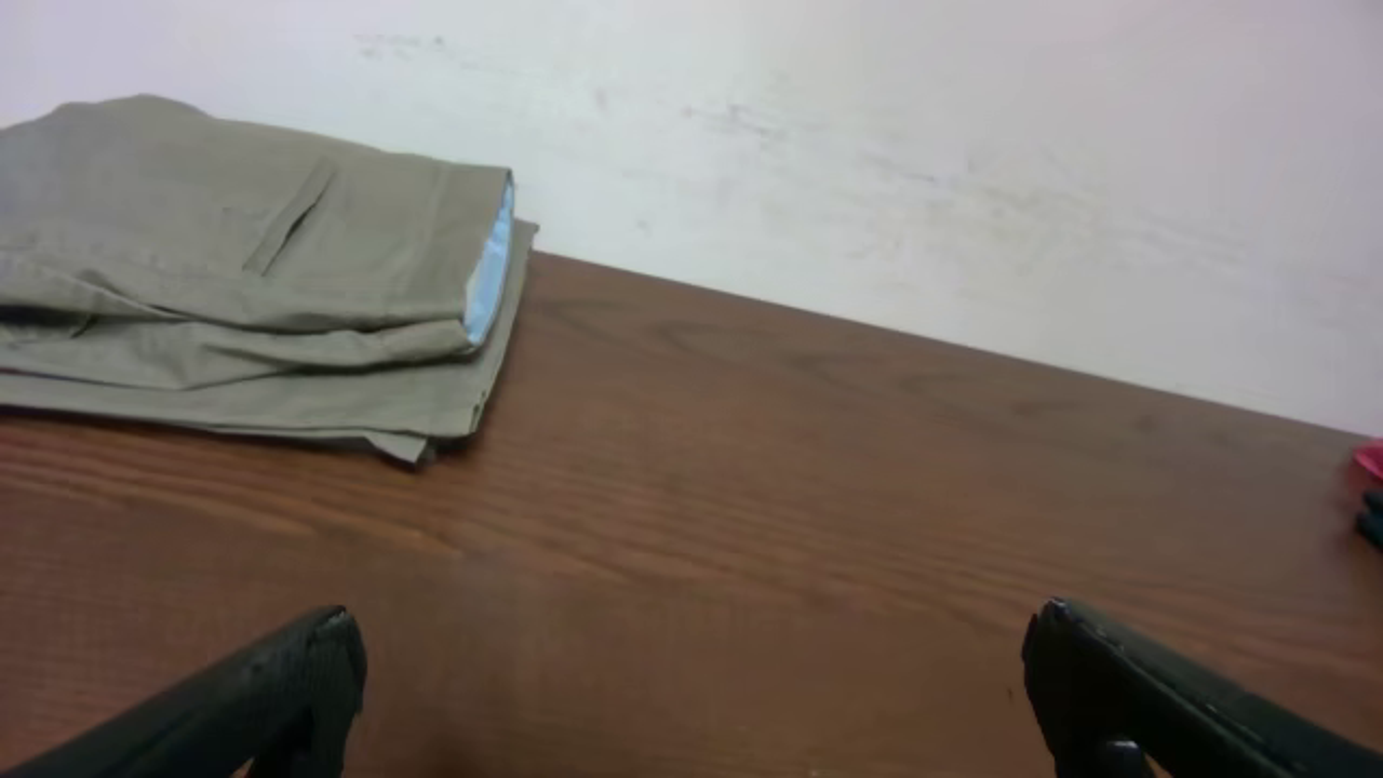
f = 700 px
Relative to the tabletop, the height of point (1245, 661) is 0mm.
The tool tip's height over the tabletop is 169mm.
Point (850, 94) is 184mm above the tabletop.
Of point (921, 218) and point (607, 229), point (921, 218) is higher.
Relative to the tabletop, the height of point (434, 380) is 35mm.
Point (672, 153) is 105mm above the tabletop.
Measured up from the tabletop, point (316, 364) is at 34mm.
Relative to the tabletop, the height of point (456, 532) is 0mm.
